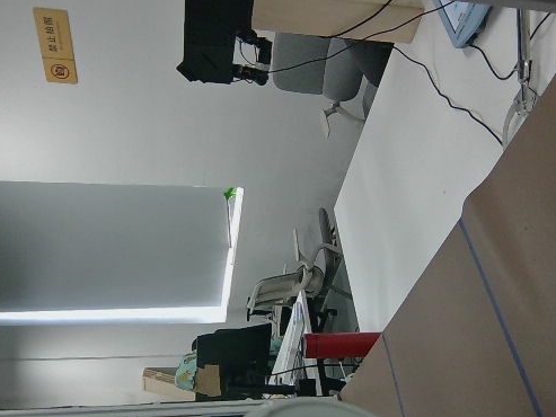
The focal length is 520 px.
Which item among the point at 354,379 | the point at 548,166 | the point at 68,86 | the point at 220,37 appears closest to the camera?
the point at 548,166

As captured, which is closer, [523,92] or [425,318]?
[523,92]

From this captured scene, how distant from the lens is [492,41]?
95.1 cm

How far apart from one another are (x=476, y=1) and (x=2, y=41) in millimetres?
2638

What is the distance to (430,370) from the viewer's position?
3.035ft

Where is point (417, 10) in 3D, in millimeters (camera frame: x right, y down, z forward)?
(324, -458, 1223)

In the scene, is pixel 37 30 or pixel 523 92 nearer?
pixel 523 92

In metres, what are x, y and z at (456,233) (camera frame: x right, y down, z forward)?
(0.293, 0.042, 0.855)

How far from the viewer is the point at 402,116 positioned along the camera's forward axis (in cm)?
132.9

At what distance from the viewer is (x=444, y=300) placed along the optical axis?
884mm

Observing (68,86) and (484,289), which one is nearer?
(484,289)

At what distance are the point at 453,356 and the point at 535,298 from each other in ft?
0.768

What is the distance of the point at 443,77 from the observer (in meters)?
1.126

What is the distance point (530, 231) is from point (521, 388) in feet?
0.683

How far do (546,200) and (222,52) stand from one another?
0.847m

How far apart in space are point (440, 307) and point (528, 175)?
30.9 centimetres

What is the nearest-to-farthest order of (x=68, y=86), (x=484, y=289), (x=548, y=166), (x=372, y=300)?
1. (x=548, y=166)
2. (x=484, y=289)
3. (x=372, y=300)
4. (x=68, y=86)

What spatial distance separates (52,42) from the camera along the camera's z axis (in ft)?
8.573

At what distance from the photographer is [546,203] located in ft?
2.111

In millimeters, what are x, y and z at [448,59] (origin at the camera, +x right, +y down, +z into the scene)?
(358, -314, 1107)

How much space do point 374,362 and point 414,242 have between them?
0.969 feet

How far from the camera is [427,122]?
119.0cm

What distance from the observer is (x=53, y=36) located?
2595 mm
